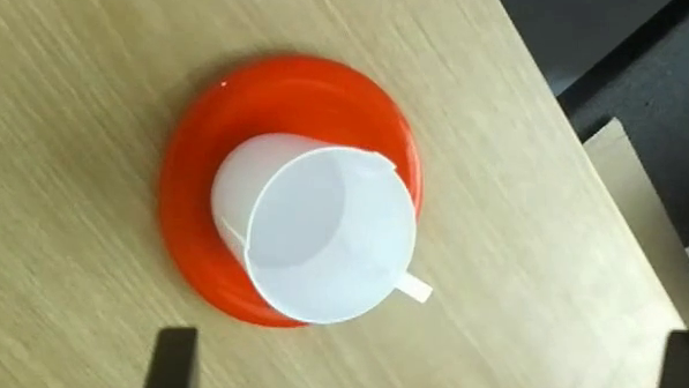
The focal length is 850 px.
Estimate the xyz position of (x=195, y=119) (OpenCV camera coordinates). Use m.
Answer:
(-0.069, -0.034, 0.391)

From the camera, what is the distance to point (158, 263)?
406mm

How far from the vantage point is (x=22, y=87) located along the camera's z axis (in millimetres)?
370

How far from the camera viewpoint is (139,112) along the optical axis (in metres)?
0.390

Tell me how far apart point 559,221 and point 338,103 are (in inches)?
5.96

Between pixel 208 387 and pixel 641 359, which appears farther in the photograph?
pixel 641 359

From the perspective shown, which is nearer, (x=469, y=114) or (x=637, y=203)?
(x=469, y=114)

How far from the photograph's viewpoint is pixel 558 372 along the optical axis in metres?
0.500

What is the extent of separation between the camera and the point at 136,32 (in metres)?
0.383

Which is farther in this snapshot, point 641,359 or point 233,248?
point 641,359

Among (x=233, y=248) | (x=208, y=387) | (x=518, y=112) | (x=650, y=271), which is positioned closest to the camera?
(x=233, y=248)

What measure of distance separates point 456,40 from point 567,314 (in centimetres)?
17.2

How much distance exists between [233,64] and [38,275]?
135 millimetres

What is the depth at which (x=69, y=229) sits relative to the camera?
15.27 inches

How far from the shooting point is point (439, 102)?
44.2 cm

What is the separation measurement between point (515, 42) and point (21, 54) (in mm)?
244

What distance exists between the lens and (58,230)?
15.21 inches

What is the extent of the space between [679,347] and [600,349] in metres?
0.365

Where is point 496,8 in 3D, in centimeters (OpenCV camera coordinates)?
(7.6, -9.3, 44.4)

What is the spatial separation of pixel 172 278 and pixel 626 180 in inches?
15.33

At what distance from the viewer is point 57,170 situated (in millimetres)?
381

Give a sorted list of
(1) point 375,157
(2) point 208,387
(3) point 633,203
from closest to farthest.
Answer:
1. (1) point 375,157
2. (2) point 208,387
3. (3) point 633,203

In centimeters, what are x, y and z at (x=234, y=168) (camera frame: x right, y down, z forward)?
(-4.9, -1.1, 37.9)
